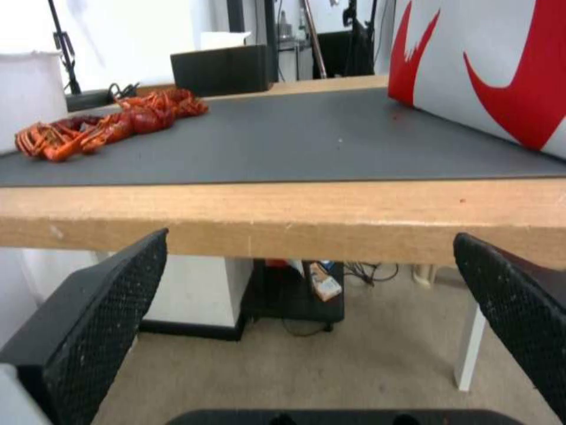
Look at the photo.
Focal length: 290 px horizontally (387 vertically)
1. Please tell me the depth of the point at (125, 382) as seen from the camera. I need it in cm.
107.4cm
2. Please tell me the depth of the point at (15, 20) as seen from the camera. I need it in cm.
83.9cm
3. Please tell me the depth of the point at (13, 230) as seen from the camera. I need it in cm.
23.8cm
4. Please tell me the depth of the point at (84, 191) as seen from the camera. I need it in cm.
26.2cm
5. Please tell me the depth of the point at (395, 293) as seen from the camera. I need it in cm.
130.3cm
